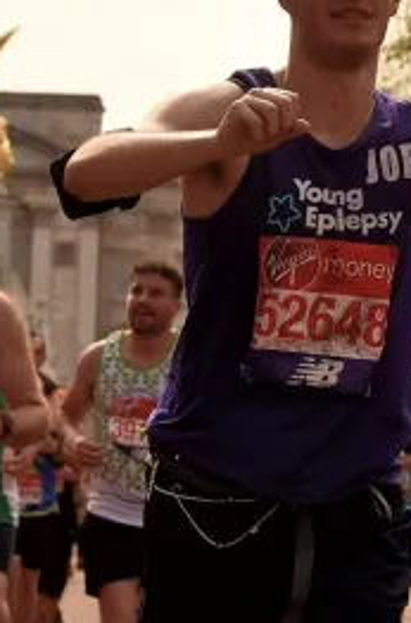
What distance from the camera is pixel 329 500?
618 centimetres

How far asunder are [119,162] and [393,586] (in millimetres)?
1005

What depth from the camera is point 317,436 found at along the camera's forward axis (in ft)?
20.3

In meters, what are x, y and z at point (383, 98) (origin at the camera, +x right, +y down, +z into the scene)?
(0.34, -0.41, 6.48)

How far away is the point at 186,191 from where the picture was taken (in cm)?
617

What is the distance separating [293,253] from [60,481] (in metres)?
18.3

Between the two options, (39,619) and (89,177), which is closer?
(89,177)

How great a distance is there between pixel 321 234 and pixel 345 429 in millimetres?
360

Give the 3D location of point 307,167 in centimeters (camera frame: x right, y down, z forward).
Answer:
(19, -26, 622)

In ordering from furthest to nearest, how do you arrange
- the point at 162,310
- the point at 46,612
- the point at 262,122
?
1. the point at 46,612
2. the point at 162,310
3. the point at 262,122

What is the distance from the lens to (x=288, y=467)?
618 cm

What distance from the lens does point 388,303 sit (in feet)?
20.6

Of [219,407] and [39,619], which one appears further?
[39,619]

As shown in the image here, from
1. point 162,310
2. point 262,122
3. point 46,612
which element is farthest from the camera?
point 46,612

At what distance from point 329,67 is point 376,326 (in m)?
0.50

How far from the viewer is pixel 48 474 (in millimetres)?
22507

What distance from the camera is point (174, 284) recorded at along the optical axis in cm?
1291

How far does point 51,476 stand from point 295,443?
16474 mm

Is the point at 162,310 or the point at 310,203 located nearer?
the point at 310,203

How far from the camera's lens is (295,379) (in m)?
6.18

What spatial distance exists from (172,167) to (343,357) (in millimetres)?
648

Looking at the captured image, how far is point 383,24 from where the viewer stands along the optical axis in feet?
20.7

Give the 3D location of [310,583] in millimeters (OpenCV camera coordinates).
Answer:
(190, 494, 6166)
